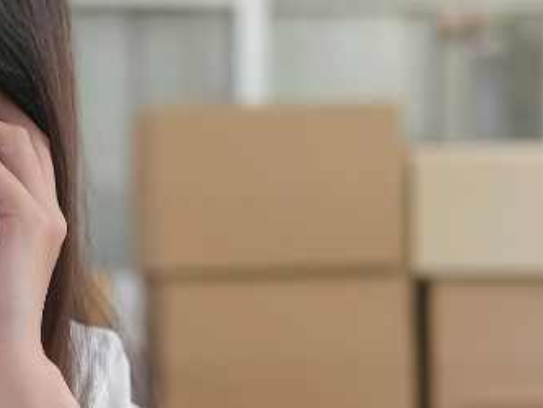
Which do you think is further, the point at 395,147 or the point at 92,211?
the point at 395,147

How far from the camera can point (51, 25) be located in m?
0.80

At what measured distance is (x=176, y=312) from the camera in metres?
2.15

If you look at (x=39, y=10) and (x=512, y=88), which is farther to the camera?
(x=512, y=88)

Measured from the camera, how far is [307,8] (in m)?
3.02

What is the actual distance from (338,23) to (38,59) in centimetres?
229

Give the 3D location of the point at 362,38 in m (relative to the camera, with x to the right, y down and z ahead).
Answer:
(0.20, -0.37, 3.05)

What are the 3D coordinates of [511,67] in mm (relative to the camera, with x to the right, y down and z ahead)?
(535, -308, 3135)

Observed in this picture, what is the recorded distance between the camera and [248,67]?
2.87 m

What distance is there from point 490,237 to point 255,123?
41cm

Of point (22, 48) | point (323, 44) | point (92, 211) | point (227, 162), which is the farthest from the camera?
point (323, 44)

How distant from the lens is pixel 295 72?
3033 millimetres

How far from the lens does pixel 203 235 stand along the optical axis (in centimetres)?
213

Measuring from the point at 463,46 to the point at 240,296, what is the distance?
1.17 meters

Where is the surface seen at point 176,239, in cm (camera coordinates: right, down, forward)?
(-15, 6, 213)

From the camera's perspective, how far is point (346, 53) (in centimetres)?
305

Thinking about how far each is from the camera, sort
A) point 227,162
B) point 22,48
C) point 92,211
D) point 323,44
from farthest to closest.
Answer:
point 323,44 > point 227,162 > point 92,211 > point 22,48

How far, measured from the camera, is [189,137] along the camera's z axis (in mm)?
2117

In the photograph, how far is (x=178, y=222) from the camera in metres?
2.13

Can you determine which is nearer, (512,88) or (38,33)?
(38,33)

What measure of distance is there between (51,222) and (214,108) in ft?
4.51

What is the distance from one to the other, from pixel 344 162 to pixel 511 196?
0.27 metres

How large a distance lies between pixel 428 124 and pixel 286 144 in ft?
3.46
